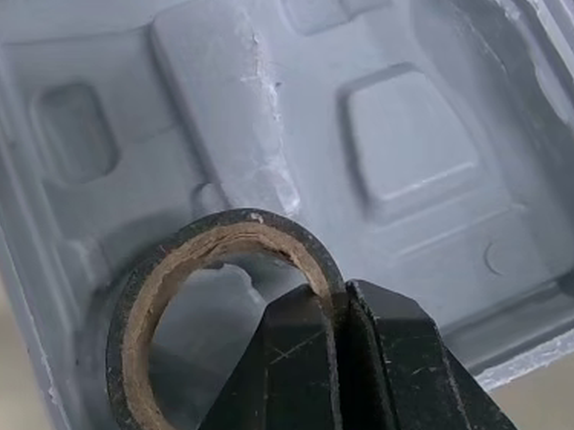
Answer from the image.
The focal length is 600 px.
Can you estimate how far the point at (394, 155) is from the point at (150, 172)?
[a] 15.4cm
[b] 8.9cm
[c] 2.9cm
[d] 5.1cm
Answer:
[d] 5.1cm
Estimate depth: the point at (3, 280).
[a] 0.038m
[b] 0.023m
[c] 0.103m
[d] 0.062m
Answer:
[c] 0.103m
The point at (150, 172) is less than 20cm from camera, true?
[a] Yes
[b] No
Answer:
[a] Yes
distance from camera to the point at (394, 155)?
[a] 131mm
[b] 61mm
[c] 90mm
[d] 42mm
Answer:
[a] 131mm
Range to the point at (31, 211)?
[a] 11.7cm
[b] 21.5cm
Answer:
[a] 11.7cm
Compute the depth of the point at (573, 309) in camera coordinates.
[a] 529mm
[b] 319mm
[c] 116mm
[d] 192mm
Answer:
[c] 116mm
